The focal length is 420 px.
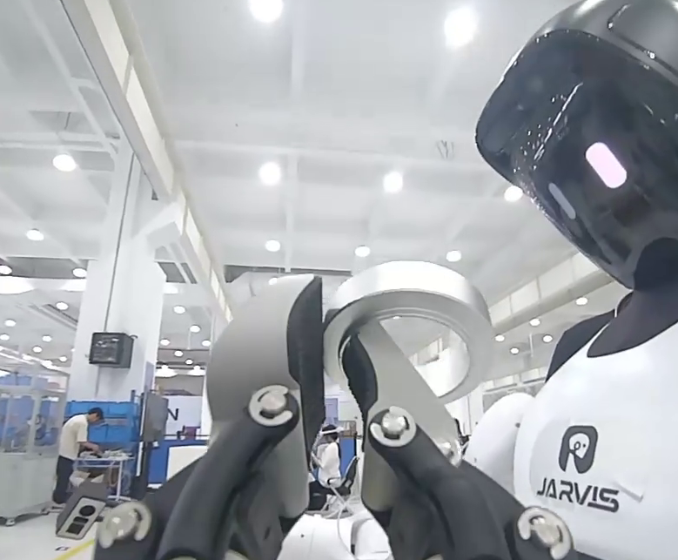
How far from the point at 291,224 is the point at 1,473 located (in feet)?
16.844

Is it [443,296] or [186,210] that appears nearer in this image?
[443,296]

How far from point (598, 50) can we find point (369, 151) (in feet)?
18.038

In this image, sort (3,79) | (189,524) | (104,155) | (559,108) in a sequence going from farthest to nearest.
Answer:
(104,155), (3,79), (559,108), (189,524)

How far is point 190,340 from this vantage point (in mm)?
7763

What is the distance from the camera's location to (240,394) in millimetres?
90

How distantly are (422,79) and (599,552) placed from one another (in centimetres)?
513.4

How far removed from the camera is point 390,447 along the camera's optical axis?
0.080 meters

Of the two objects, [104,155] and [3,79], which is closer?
[3,79]

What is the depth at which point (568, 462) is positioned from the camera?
0.258 meters

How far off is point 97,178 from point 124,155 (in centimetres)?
69.3

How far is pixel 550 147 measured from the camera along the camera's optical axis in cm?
35.0

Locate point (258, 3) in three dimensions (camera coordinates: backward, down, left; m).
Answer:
(-4.041, -2.598, 0.754)

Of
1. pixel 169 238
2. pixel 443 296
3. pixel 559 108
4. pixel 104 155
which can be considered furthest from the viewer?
pixel 169 238

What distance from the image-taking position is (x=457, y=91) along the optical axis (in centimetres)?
481.2

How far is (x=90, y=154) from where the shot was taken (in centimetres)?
544.8

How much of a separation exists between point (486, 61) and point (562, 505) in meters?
5.095

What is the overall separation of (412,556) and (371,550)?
596mm

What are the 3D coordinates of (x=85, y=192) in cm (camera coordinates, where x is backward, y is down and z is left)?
(-599.1, -126.8, 367.2)

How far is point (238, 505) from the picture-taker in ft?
0.236

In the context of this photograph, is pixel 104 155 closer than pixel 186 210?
Yes

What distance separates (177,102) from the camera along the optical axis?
16.405ft

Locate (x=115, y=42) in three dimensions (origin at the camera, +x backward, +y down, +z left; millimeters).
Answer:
(-3963, -2239, 2107)
